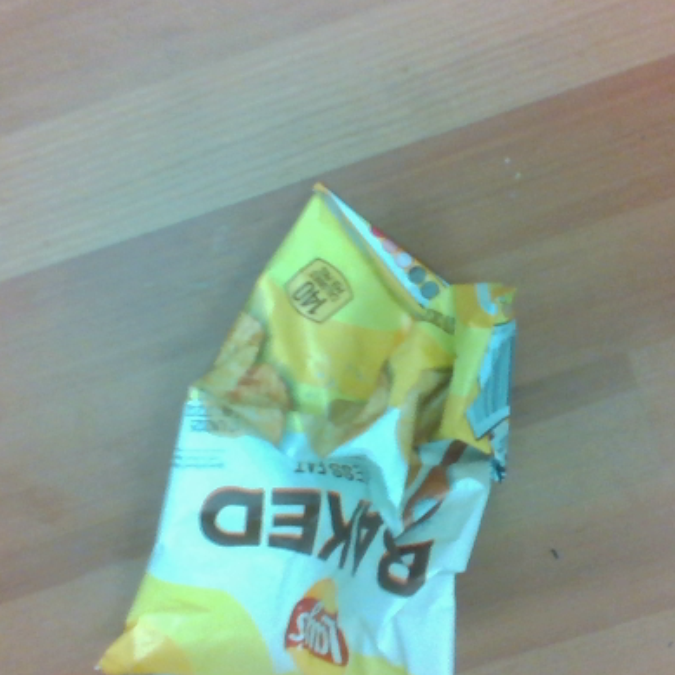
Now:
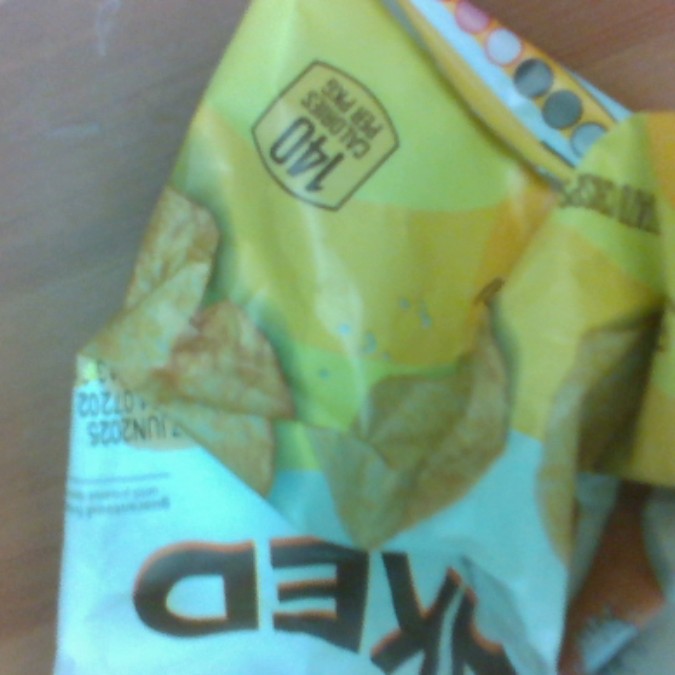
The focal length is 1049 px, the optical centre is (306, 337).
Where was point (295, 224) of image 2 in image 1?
[301, 328]
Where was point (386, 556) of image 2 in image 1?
[329, 494]
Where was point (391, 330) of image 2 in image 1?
[341, 378]
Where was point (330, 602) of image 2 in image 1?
[299, 529]
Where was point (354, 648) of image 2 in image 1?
[309, 552]
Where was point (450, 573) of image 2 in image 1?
[360, 502]
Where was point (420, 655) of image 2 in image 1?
[342, 543]
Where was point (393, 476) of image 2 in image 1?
[337, 430]
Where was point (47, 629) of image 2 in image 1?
[140, 558]
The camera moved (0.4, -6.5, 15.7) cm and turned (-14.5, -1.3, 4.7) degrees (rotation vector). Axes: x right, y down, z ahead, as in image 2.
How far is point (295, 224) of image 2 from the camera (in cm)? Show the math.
In image 1: (301, 328)
Lens distortion: small
Without the rotation = (301, 328) rotated by (14.5, 1.3, -4.7) degrees = (313, 56)
Shift in y = 56 - 224 = -168 px
Pixels from centre = 56 - 337 = -281 px
Depth = (focal length · move down - pixels from centre · move ahead) / shift = (1049 · (-6.5) - (-281) · 15.7) / (-168) = (-6818.5 - (-4411.7)) / (-168) = -2406.8 / (-168) = 14.3 cm
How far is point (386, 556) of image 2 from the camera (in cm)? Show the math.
In image 1: (329, 494)
Lens distortion: small
Without the rotation = (329, 494) rotated by (14.5, 1.3, -4.7) degrees = (355, 224)
Shift in y = 224 - 556 = -332 px
Pixels from centre = 224 - 337 = -113 px
Depth = (focal length · move down - pixels from centre · move ahead) / shift = (1049 · (-6.5) - (-113) · 15.7) / (-332) = (-6818.5 - (-1774.1)) / (-332) = -5044.4 / (-332) = 15.2 cm
